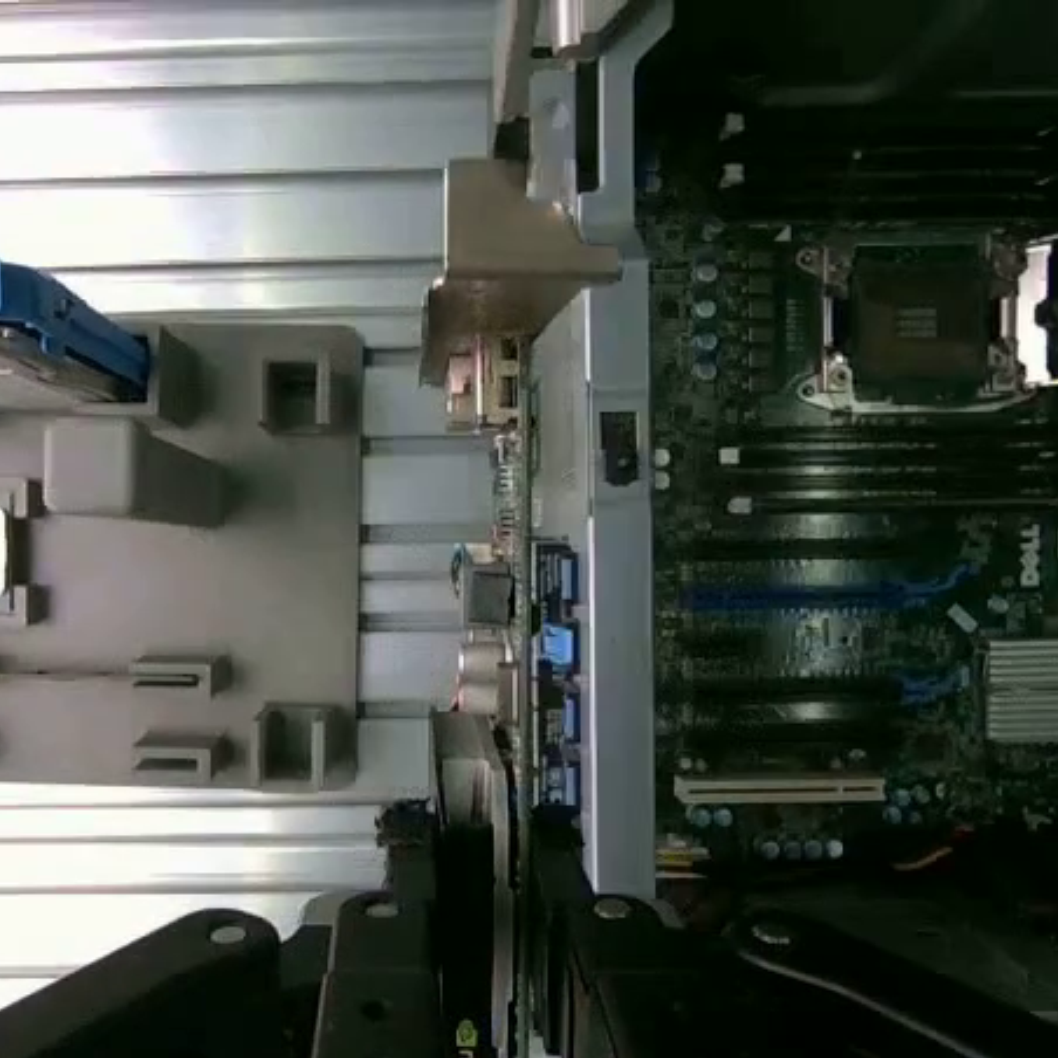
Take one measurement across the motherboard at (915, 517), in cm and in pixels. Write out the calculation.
Physical size ≈ 30.4 cm
Edges: (907, 121), (923, 856)
Apparent size = sqrt((923 - 907)^2 + (856 - 121)^2) = 735 px
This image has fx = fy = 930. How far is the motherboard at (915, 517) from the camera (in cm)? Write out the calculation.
Distance = focal length * physical size / apparent size = 930 * 30.4 / 735 = 38.5 cm
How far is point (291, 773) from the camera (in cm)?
37.6
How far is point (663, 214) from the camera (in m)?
0.383
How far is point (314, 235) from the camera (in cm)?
40.7
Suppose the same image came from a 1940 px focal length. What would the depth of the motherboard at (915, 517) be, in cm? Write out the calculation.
Distance = focal length * physical size / apparent size = 1940 * 30.4 / 735 = 80.2 cm
